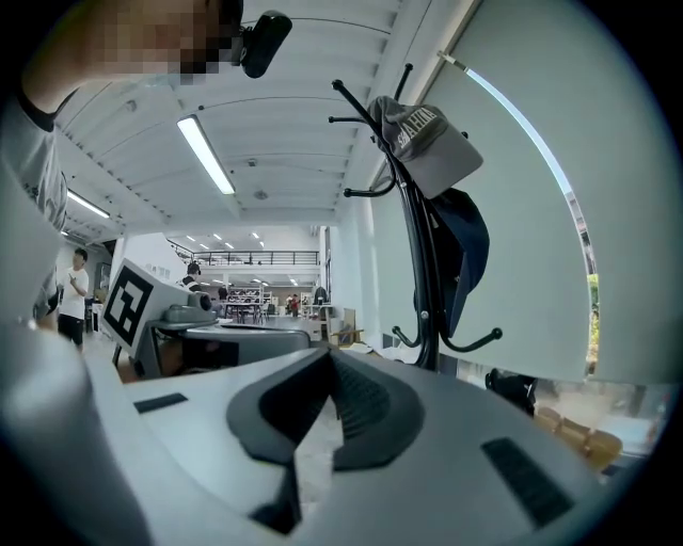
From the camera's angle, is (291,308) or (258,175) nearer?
(258,175)

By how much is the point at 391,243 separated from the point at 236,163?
7.096ft

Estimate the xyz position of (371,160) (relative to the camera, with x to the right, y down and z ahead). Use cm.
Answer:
(38.8, -125.7, 158.2)

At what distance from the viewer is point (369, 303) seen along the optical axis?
69.46 inches

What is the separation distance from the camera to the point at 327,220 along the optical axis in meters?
2.934

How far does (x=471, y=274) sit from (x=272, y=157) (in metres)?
2.312

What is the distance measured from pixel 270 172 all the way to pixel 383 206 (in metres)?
1.599

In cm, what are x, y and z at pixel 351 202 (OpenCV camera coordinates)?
(19.8, -97.6, 213.3)

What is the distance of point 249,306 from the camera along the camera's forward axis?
3098mm

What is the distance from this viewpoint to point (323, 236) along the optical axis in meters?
3.228

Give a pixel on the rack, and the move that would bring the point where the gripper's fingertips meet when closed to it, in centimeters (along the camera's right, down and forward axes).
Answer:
[418, 256], offset (14.7, -8.0, 15.2)

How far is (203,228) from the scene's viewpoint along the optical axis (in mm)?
2477

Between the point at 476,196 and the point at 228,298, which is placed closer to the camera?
the point at 476,196

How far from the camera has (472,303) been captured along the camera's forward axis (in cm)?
68.0

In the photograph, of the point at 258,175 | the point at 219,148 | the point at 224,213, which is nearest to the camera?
the point at 219,148

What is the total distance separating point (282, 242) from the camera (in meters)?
3.288

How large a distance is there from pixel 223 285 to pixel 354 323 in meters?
2.967

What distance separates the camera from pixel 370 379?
0.069 m
